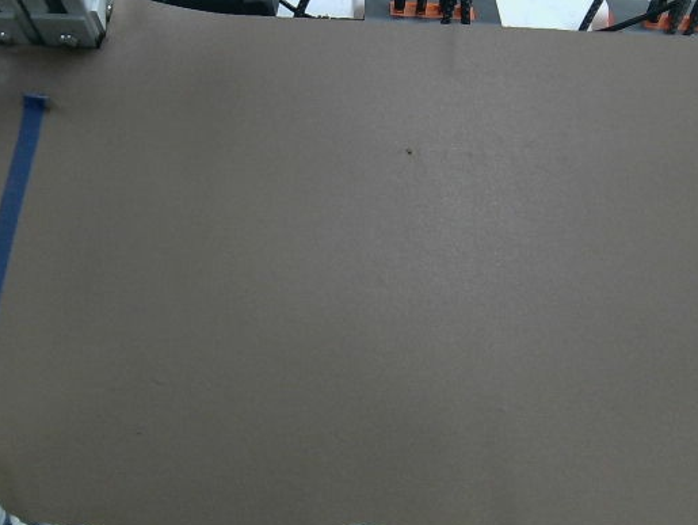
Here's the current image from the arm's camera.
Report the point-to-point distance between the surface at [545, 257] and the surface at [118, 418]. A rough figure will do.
20 cm
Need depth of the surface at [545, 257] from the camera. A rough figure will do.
29 cm
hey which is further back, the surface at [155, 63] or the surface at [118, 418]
the surface at [155, 63]
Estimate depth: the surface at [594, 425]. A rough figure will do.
27 cm
